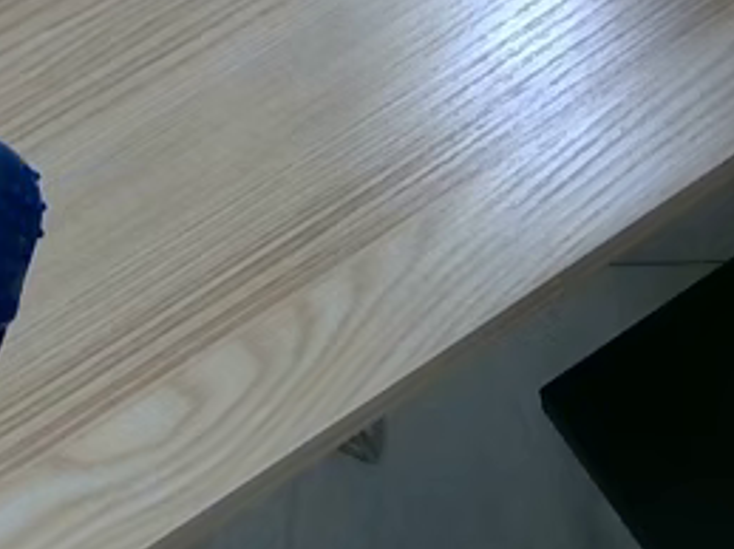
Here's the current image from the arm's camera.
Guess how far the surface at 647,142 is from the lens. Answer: 30.1 cm.
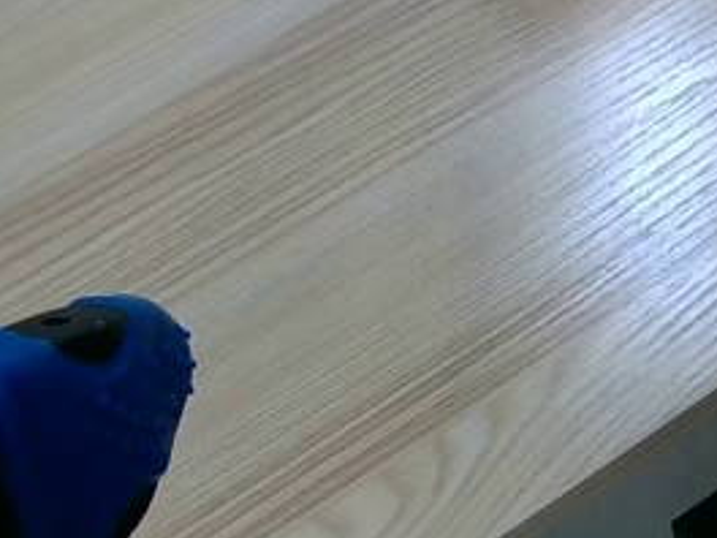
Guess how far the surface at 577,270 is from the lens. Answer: 31.0 cm.
